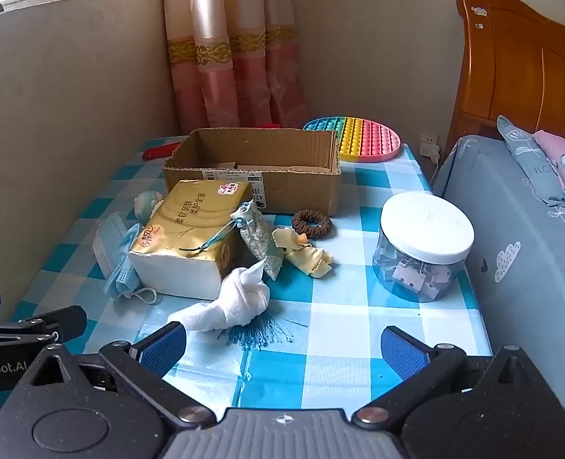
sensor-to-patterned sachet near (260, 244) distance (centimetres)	29.3
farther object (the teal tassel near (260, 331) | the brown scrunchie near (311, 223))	brown scrunchie
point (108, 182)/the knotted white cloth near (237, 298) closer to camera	knotted white cloth near (237, 298)
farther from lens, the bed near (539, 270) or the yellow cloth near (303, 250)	bed
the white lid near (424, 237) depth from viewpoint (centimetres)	25.8
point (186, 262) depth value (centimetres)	26.2
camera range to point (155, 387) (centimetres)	6.2
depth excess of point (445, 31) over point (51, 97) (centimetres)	55.3
